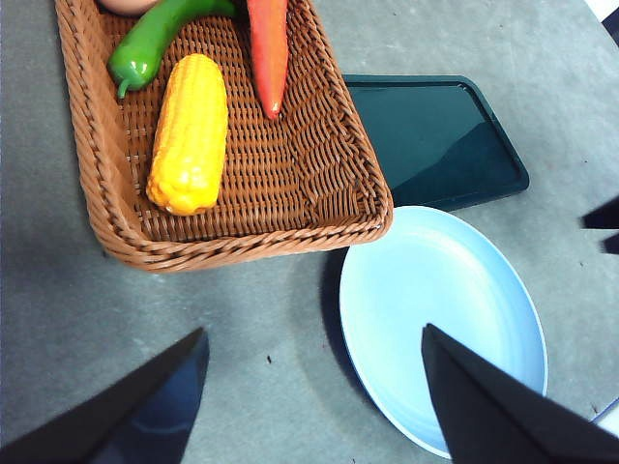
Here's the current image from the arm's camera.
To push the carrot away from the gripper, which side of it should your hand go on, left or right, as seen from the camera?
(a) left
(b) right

b

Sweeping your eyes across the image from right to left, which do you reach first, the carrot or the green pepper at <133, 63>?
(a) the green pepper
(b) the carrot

b

